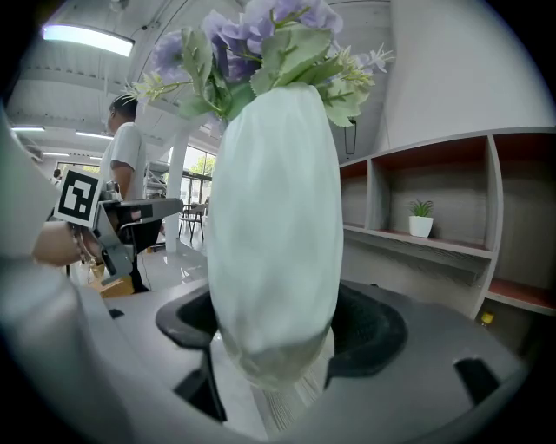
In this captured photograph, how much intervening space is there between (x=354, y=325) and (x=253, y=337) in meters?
0.07

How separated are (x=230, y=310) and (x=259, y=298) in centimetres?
2.3

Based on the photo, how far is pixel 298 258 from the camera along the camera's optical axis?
0.07 meters

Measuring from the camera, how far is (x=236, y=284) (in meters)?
0.07

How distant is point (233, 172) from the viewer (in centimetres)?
6.6

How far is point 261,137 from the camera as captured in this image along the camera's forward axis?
0.211 feet

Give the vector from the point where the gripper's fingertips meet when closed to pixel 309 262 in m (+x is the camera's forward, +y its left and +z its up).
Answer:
(-0.039, -0.024, 0.030)

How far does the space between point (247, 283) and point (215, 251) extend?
0.085 feet

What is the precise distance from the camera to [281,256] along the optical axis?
0.219ft

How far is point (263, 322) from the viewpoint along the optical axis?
68 millimetres

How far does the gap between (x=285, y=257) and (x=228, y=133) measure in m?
0.08

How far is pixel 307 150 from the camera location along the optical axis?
0.07m

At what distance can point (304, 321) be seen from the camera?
0.226 ft

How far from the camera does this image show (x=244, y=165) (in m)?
0.07

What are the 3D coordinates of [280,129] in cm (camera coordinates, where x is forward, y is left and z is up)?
(6.5, -0.1, 5.0)

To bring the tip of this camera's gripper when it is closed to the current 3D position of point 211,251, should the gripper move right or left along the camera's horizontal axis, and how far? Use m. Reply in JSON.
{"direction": "left", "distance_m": 0.033}

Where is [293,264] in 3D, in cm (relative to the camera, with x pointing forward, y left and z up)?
(6.7, -0.8, -2.3)

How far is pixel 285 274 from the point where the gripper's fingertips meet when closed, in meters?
0.05

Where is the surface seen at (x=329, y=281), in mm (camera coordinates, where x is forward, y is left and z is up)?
(72, -31, -37)

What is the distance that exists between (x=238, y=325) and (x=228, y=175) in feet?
0.30

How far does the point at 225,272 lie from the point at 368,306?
0.288 ft
